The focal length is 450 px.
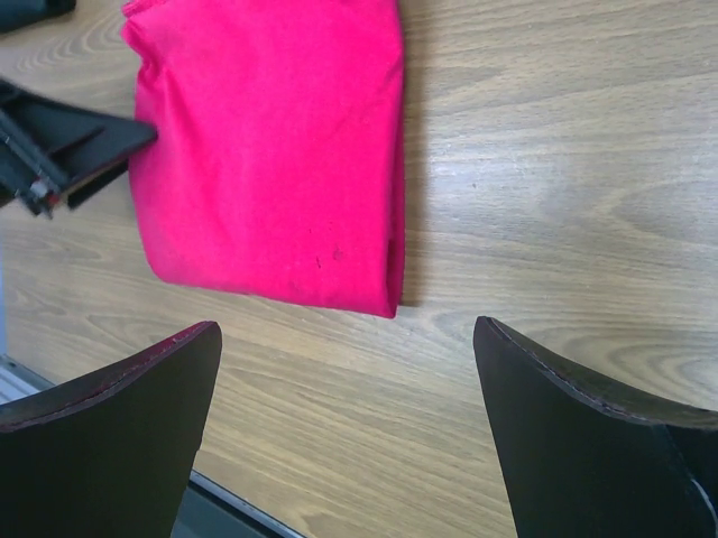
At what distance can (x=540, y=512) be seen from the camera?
0.096 meters

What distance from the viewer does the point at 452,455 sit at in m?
0.256

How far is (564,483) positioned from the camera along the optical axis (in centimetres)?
8.4

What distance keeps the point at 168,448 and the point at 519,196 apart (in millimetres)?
188

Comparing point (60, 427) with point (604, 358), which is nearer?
point (60, 427)

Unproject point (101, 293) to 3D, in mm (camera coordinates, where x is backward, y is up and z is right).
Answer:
(-463, -22, -273)

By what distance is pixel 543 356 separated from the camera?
10.5 cm

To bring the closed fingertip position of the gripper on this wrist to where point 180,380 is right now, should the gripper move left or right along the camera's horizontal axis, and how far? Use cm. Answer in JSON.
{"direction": "left", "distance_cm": 4.2}

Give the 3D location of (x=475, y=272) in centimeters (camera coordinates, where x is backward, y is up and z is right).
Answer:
(-23.8, 0.0, 6.1)

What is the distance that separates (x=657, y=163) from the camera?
189 millimetres

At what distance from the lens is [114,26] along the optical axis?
40.4 cm

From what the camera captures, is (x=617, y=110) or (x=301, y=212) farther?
(x=301, y=212)

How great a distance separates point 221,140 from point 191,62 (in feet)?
0.216

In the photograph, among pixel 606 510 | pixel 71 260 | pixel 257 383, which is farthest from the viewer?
pixel 71 260

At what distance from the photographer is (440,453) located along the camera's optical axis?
0.260 meters

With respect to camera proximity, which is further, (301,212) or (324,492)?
(324,492)

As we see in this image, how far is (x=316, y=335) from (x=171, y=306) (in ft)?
0.552

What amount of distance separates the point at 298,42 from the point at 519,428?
0.247 m

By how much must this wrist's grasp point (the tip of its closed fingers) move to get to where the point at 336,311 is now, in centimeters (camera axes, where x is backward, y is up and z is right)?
(-14.4, -0.6, -1.1)

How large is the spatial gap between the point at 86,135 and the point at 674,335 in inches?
14.53

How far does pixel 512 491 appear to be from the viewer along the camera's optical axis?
115mm

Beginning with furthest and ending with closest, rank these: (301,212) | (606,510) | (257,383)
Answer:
1. (257,383)
2. (301,212)
3. (606,510)

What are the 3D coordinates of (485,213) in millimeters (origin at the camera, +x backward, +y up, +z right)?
(-232, 31, 65)

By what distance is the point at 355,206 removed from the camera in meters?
0.250

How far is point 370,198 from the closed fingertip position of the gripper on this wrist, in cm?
11.4

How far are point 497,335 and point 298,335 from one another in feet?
0.677

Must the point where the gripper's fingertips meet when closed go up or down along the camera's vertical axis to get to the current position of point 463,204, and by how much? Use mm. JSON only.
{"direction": "up", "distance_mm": 56}
